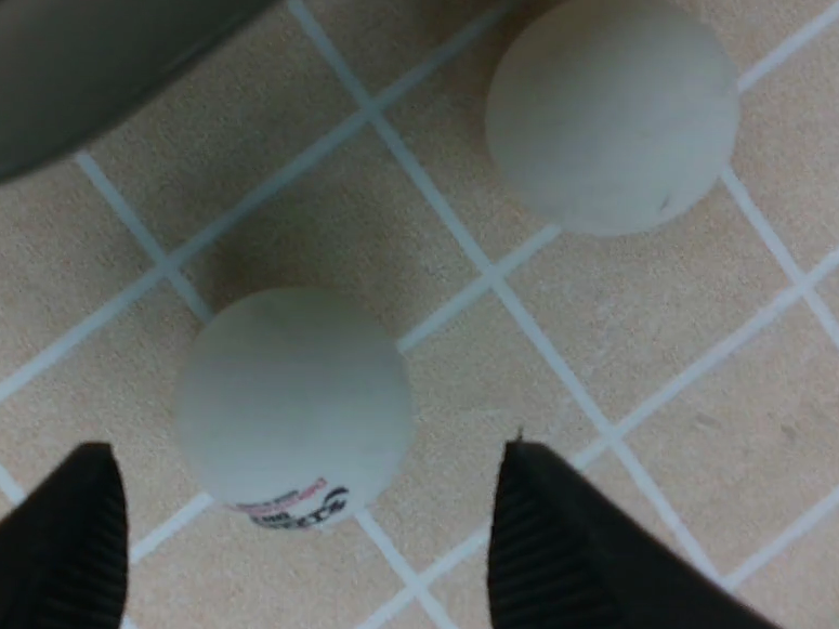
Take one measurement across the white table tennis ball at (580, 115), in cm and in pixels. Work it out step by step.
Real span ≈ 3.8 cm
Edges: (486, 115), (738, 115)
Apparent span = 738 - 486 = 252 px
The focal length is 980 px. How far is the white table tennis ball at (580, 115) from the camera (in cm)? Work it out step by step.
Depth = focal length · real span / apparent span = 980 · 3.8 / 252 = 14.8 cm
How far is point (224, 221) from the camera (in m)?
0.175
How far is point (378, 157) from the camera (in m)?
0.179
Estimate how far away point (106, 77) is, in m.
0.084
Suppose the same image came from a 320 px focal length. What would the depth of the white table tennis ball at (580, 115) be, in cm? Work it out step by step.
Depth = focal length · real span / apparent span = 320 · 3.8 / 252 = 4.8 cm
